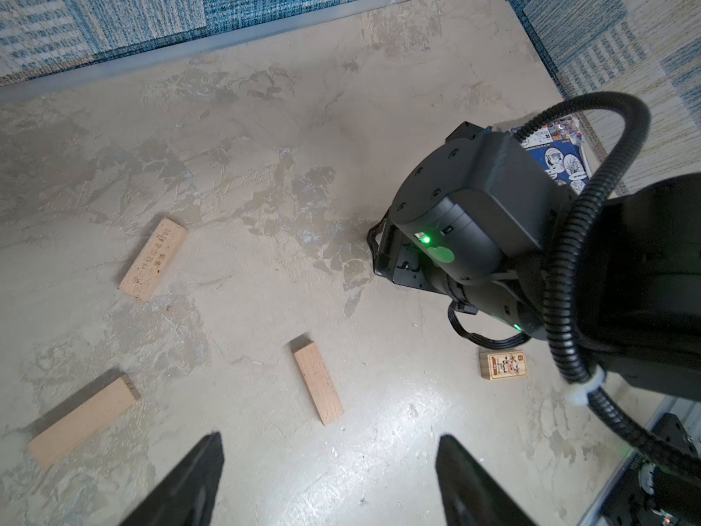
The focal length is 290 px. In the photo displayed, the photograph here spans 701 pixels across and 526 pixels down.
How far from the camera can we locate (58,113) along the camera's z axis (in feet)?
0.89

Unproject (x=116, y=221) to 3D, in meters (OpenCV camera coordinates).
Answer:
(-0.233, -0.038, 0.276)

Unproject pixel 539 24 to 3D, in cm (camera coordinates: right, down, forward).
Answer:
(35.8, -42.4, 57.4)

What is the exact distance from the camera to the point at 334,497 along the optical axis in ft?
1.01

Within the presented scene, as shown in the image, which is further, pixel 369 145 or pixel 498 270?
pixel 369 145

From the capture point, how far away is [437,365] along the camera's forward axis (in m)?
0.37

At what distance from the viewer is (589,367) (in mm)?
145

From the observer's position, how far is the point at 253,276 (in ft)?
1.03

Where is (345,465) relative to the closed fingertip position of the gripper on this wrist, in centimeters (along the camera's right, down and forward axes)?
(0.1, 15.1, 22.1)

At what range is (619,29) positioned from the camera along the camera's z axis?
50.0 centimetres

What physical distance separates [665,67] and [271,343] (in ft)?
2.27

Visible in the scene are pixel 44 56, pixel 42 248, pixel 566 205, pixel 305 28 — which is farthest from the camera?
pixel 305 28

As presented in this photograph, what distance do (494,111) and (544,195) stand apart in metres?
0.41

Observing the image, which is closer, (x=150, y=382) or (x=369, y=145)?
(x=150, y=382)

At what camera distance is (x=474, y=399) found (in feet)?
1.26

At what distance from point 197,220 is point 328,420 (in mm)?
238

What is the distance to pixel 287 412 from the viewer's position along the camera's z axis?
304 mm

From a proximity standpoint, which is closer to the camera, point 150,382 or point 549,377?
point 150,382

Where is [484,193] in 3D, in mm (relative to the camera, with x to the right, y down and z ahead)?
(59, -29, 136)

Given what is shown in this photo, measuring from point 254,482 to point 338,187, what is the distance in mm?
308

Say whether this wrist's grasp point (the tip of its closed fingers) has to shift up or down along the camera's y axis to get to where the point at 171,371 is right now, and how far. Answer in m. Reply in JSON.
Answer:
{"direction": "down", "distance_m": 0.049}

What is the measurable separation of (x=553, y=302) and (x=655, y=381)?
0.04 meters

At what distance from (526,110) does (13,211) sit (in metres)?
0.69

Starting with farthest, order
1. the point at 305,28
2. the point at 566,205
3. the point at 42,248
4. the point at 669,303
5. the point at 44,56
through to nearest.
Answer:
the point at 305,28
the point at 44,56
the point at 42,248
the point at 566,205
the point at 669,303

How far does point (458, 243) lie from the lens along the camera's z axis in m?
0.16

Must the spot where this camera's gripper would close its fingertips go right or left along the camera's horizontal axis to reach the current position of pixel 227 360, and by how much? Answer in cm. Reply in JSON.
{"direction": "left", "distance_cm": 11.8}

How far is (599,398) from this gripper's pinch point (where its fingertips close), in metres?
0.13
